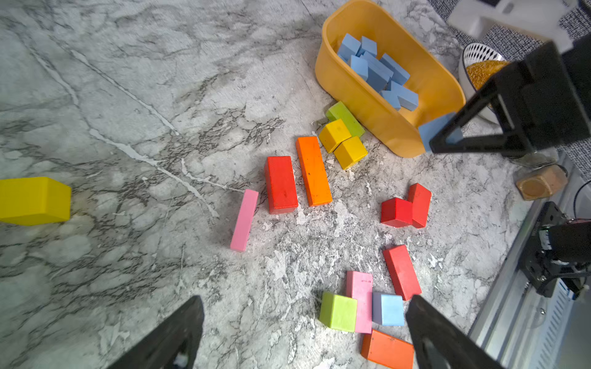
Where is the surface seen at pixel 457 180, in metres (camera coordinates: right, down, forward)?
(0.274, -0.011, 0.366)

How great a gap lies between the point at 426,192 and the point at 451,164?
11.0cm

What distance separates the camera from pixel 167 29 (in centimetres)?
27.0

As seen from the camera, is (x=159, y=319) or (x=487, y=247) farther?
(x=487, y=247)

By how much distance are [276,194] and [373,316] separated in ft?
0.550

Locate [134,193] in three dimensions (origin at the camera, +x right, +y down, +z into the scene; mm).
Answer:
(-168, 6, 207)

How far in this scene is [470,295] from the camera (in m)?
0.305

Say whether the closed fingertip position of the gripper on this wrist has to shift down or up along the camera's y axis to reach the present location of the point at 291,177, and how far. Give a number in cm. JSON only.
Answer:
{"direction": "up", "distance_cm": 6.0}

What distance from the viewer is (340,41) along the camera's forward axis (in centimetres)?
34.5

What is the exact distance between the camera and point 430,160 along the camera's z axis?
1.181 feet

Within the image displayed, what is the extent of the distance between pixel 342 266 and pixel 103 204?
0.258 meters

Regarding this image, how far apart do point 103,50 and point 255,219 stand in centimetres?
25.1

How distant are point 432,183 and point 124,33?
18.59 inches

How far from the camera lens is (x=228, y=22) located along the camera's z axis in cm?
30.5

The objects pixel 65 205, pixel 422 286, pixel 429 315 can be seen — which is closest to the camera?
pixel 429 315

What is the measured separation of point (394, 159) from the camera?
0.333m

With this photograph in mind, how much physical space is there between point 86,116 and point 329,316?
1.033 feet

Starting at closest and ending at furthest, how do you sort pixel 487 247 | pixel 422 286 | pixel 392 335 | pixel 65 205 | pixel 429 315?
1. pixel 429 315
2. pixel 65 205
3. pixel 392 335
4. pixel 422 286
5. pixel 487 247

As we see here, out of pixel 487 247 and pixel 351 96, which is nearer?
pixel 351 96

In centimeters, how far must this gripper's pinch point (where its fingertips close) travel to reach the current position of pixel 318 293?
15.6

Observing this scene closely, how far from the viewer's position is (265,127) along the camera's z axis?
27.6cm

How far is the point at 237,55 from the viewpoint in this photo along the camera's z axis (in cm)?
29.4

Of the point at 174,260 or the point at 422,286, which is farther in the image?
the point at 422,286

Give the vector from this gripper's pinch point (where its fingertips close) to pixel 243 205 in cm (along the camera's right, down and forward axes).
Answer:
(-6.0, -3.3, 11.6)

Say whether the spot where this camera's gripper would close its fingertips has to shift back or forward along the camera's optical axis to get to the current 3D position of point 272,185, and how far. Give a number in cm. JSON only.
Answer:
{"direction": "forward", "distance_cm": 13.1}

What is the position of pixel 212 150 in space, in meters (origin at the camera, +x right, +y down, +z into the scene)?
(-0.106, -0.041, 0.245)

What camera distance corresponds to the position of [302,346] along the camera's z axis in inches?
8.54
